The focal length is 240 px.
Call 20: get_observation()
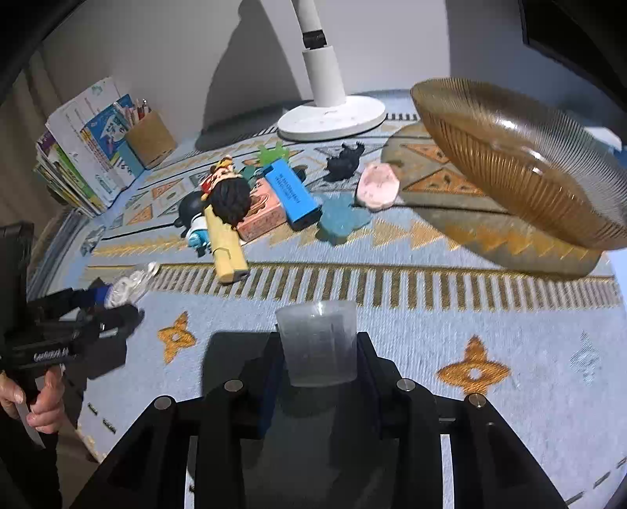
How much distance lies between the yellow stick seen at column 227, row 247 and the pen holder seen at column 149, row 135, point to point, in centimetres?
Just about 45.8 cm.
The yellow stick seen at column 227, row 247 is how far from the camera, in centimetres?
That's 16.8 cm.
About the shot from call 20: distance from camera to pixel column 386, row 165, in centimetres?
The camera is 19.3 cm from pixel column 386, row 165.
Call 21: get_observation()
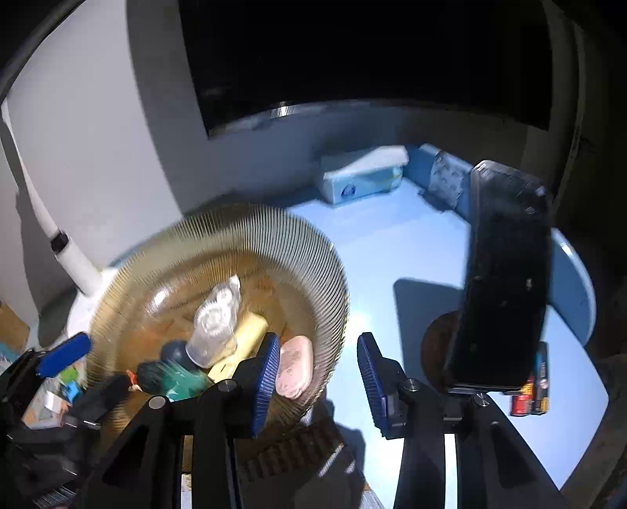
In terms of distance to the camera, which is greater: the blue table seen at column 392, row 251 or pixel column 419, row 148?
That's pixel column 419, row 148.
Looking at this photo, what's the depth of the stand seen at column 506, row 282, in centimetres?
Estimated at 12.4 cm.
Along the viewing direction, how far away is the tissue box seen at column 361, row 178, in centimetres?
The tissue box seen at column 361, row 178 sits about 34.6 cm away.
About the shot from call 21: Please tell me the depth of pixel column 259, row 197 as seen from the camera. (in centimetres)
It's about 40.0 cm away.
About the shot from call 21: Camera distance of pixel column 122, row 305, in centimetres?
Around 21.5 cm.
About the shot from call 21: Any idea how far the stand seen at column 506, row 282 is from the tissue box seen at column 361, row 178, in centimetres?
I get 27.6 cm.
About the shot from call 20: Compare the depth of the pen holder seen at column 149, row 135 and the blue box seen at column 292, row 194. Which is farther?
It's the pen holder.
